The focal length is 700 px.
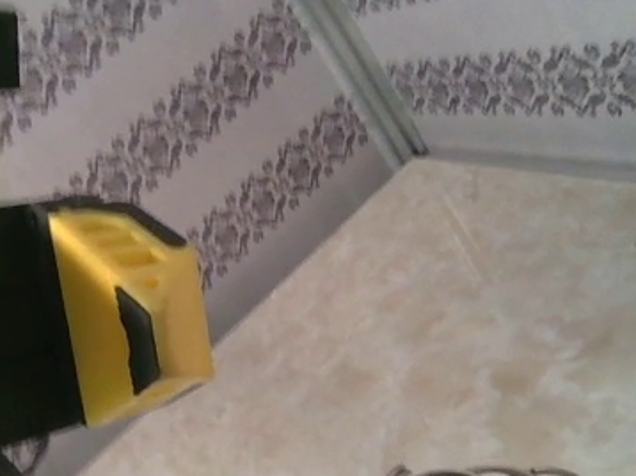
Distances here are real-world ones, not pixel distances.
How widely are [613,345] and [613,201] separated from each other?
15.9cm

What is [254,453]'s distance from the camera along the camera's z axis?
23.42 inches

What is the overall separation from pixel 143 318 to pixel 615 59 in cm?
54.6

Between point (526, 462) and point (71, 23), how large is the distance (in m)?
0.579

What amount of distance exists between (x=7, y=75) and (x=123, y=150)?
0.573m

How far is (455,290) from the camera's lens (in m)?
0.624

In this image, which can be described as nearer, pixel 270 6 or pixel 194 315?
pixel 194 315

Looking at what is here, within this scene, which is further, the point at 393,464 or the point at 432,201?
the point at 432,201

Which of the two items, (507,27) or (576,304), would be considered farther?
(507,27)

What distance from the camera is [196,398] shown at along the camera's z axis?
714mm

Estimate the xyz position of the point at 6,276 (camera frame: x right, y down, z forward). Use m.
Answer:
(-0.087, 0.010, 0.186)

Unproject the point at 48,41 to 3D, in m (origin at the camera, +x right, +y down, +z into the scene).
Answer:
(-0.269, -0.196, 0.691)

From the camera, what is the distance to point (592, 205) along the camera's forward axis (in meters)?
0.613

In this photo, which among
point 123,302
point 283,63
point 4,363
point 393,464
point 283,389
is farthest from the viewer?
point 283,63

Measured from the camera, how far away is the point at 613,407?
1.470ft

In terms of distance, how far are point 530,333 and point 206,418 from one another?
0.319m

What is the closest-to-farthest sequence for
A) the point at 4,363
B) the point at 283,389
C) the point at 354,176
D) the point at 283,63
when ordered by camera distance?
1. the point at 4,363
2. the point at 283,389
3. the point at 283,63
4. the point at 354,176

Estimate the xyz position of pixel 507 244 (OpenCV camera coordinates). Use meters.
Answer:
(0.163, 0.007, 0.636)

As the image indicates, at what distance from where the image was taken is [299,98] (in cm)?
83.8

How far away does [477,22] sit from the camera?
67.7 cm

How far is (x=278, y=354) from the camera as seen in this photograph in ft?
2.283

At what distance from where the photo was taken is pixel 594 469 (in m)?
0.420

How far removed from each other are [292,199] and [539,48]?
32.7 cm
